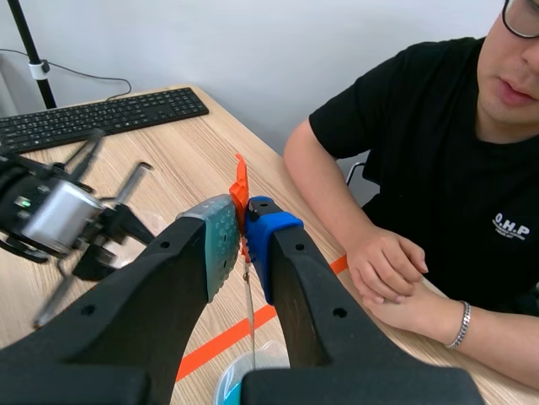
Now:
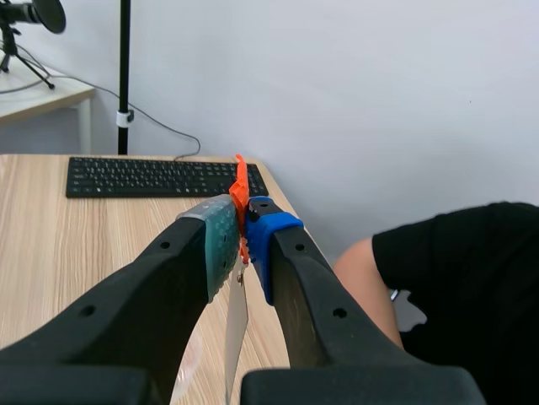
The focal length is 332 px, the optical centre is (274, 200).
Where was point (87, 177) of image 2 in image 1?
[20, 133]
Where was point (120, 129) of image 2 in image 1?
[38, 82]
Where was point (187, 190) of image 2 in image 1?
[127, 123]
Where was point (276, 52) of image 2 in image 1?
out of view
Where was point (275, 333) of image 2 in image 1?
hidden
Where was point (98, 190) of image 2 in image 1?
[36, 142]
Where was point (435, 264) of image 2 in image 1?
[366, 120]
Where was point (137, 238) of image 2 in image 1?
[90, 174]
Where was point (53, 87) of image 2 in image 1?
out of view
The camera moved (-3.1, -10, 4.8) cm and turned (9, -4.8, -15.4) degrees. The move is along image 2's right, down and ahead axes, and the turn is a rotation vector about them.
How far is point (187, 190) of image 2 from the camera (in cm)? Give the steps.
Same point in image 1: (127, 123)
Lens distortion: small
Without the rotation = (127, 123) rotated by (-9, 4.8, 15.4) degrees = (180, 147)
Disparity in y = 147 - 190 = -43 px
Pixels from centre = 147 - 200 = -53 px
Depth = (focal length * move down - pixels from centre * move ahead) / disparity = (332 * (-10) - (-53) * 4.8) / (-43) = (-3320 - (-254.4)) / (-43) = -3065.6 / (-43) = 71.3 cm
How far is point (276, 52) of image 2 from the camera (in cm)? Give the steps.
Same point in image 1: out of view, so can't triangulate
Depth by eye ~ 74.1 cm
